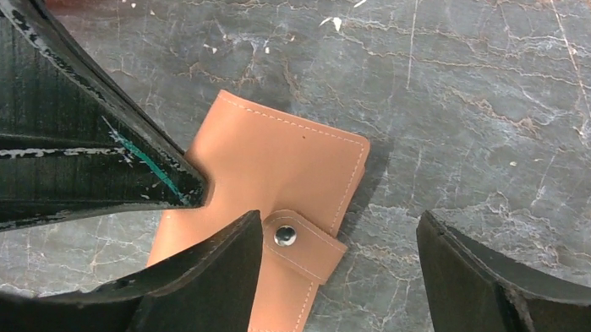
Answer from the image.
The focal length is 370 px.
Is the shortest distance from the card holder @ (281, 163) to the gripper's pointing ray at most 0.04 meters? Return JSON. Answer: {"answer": true}
Should the gripper move to the right or to the left in order to line up with the metal snap @ (286, 234)? Return JSON. Answer: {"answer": "left"}
Taking the card holder @ (281, 163) as the starting point, is the metal snap @ (286, 234) up or down in the frame? Return JSON. Answer: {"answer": "down"}
